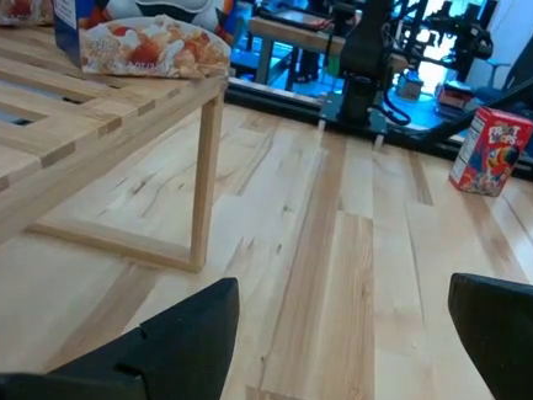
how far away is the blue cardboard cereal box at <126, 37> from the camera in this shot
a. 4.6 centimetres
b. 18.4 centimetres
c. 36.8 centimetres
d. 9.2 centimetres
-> b
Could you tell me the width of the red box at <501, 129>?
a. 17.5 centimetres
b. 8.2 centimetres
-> b
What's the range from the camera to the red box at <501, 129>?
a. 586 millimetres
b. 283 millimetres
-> a
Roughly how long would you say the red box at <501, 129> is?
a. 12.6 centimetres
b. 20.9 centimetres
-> a
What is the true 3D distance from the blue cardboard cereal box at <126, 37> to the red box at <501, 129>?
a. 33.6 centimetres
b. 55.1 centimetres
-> b
